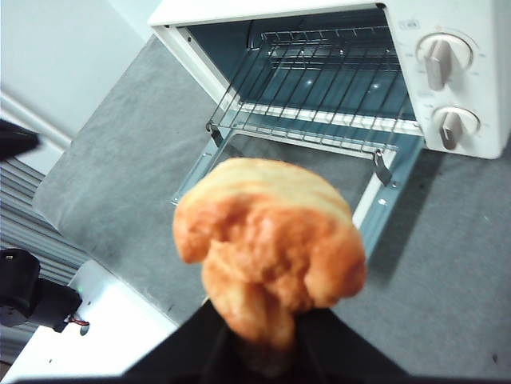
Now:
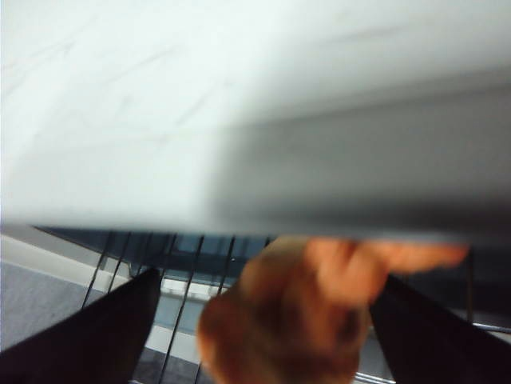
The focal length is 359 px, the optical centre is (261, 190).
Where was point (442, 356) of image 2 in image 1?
on the gripper
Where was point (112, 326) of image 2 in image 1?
on the gripper
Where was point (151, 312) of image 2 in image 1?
on the gripper
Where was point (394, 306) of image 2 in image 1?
on the gripper
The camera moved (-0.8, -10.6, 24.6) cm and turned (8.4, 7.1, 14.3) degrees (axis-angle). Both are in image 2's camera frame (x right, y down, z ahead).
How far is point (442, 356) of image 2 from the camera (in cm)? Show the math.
In image 1: it moves with the camera, so can't triangulate
Estimated depth ≈ 7.8 cm
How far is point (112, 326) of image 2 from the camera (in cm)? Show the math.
In image 1: it moves with the camera, so can't triangulate
Estimated depth ≈ 9.0 cm
